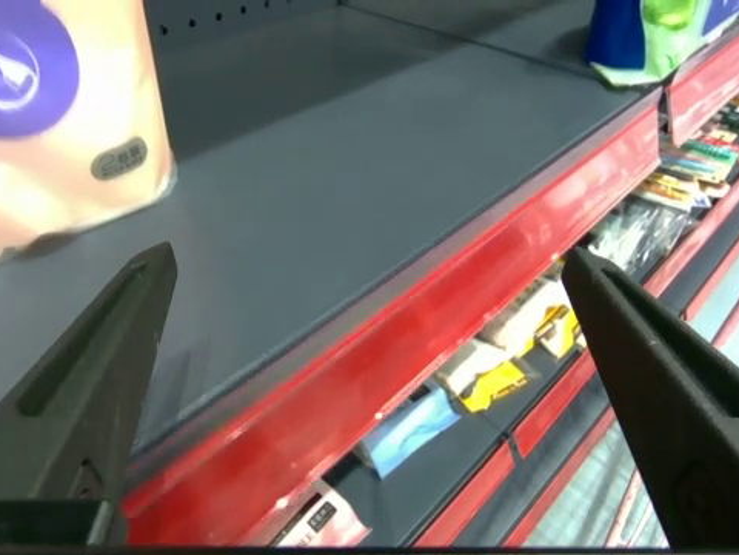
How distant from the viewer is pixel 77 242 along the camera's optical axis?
0.20 metres

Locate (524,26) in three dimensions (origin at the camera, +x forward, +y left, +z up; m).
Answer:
(0.395, -0.117, 0.191)

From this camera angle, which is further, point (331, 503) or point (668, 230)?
point (668, 230)

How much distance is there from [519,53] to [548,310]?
0.36 meters

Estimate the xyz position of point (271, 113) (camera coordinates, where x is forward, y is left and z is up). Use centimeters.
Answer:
(28.7, 5.6, 9.4)

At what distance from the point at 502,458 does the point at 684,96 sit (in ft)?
1.28

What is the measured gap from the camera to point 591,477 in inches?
38.52

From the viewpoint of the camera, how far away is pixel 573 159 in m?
0.26

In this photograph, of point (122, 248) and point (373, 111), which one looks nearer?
point (122, 248)

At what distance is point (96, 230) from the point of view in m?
0.20

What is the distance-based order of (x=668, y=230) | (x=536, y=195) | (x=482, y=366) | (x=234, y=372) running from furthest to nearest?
(x=668, y=230)
(x=482, y=366)
(x=536, y=195)
(x=234, y=372)

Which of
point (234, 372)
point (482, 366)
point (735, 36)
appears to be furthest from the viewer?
point (482, 366)

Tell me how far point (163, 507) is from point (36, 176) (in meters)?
0.12

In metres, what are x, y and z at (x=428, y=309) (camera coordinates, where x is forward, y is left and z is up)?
(0.200, -0.023, -0.012)

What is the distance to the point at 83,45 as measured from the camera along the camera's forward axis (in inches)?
6.45

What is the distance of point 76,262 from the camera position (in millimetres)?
191

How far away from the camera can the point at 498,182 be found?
9.21 inches

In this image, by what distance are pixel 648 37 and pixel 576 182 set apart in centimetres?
11.9

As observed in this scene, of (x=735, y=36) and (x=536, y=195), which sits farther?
(x=735, y=36)

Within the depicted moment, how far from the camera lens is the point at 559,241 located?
26.8 centimetres

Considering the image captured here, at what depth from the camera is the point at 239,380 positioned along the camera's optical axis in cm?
15.4

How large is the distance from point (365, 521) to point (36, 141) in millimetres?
438

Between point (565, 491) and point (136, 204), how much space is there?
975mm
